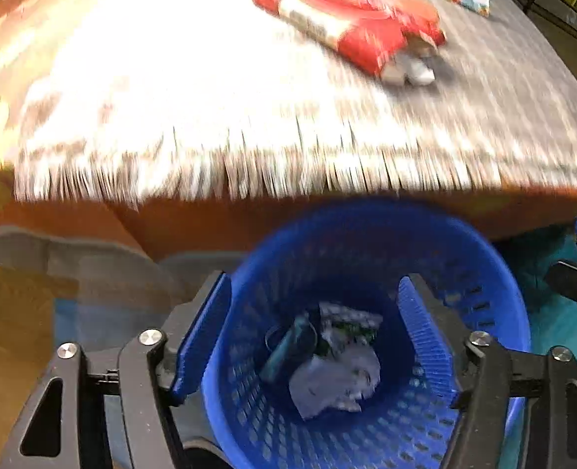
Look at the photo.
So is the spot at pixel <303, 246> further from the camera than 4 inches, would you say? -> yep
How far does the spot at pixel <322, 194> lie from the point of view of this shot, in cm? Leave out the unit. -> 16.3
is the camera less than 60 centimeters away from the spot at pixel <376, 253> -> yep
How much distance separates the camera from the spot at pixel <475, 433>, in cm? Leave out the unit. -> 4.5
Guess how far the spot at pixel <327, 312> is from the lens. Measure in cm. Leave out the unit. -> 40.5
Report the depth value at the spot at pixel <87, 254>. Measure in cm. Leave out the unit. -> 42.7
